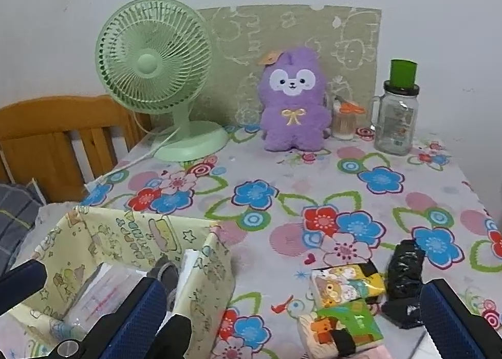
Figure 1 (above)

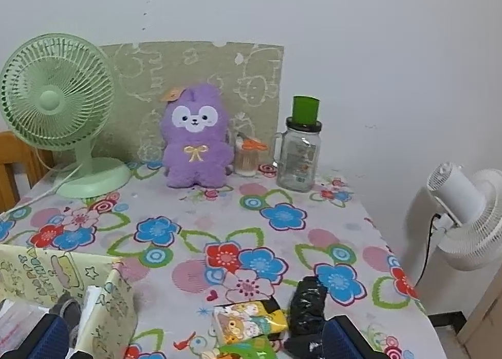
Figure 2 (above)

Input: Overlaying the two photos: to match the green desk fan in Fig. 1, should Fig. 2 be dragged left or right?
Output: right
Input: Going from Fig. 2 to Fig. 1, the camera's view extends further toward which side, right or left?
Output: left
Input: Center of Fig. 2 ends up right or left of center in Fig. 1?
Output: right
